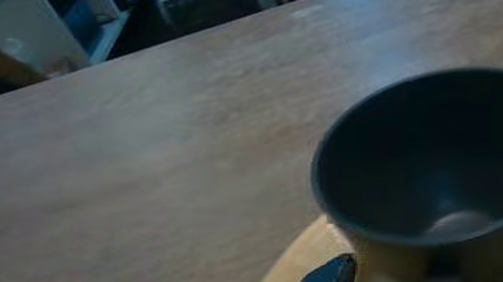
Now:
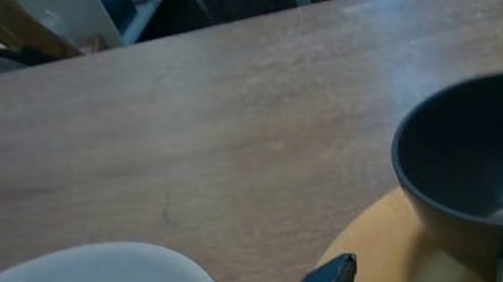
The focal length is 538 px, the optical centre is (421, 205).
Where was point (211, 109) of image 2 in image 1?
[158, 131]
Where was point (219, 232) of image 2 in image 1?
[164, 263]
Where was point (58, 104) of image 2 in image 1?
[2, 139]
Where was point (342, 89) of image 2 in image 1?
[290, 99]
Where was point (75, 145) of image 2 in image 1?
[19, 182]
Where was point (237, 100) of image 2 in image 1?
[184, 119]
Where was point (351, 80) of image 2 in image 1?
[299, 89]
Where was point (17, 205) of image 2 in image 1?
out of view
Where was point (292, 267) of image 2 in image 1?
out of view
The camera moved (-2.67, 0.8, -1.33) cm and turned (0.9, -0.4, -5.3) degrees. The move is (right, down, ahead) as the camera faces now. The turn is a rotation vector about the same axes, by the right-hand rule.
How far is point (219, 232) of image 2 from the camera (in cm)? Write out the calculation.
Same point in image 1: (164, 263)
Lens distortion: small
Without the rotation = (164, 263) rotated by (-0.9, 0.4, 5.3) degrees = (164, 248)
Disparity in x = 164 - 219 = -55 px
Pixels from centre = 164 - 421 = -257 px
Depth = (focal length * move right - pixels from centre * move ahead) / disparity = (538 * (-2.67) - (-257) * (-1.33)) / (-55) = (-1436.46 - 341.81) / (-55) = -1778.27 / (-55) = 32.3 cm
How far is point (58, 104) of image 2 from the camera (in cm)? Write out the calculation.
Same point in image 1: (2, 139)
Lens distortion: too large to triangulate
Depth by eye ~ 47.4 cm
